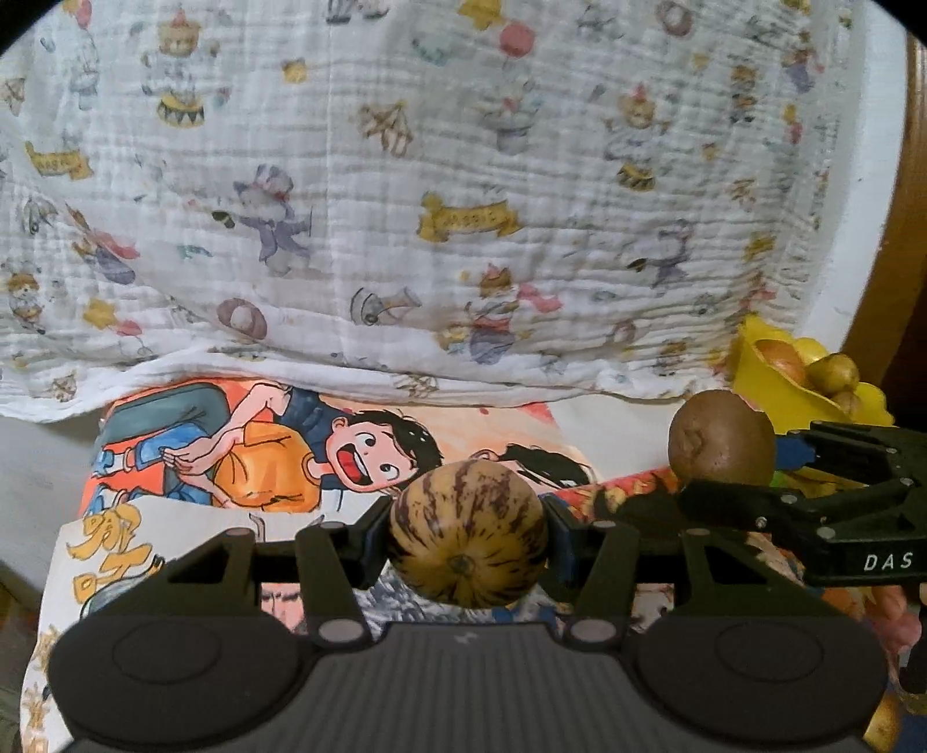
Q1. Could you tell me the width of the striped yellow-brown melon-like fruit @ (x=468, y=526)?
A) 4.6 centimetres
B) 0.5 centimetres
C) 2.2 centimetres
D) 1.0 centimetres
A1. A) 4.6 centimetres

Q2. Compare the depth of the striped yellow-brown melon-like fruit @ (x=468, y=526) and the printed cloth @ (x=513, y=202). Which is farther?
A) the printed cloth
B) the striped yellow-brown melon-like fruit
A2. A) the printed cloth

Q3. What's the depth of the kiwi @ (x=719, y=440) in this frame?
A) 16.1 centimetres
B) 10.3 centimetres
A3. A) 16.1 centimetres

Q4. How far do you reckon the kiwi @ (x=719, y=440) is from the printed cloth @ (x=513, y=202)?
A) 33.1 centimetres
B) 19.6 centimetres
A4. B) 19.6 centimetres

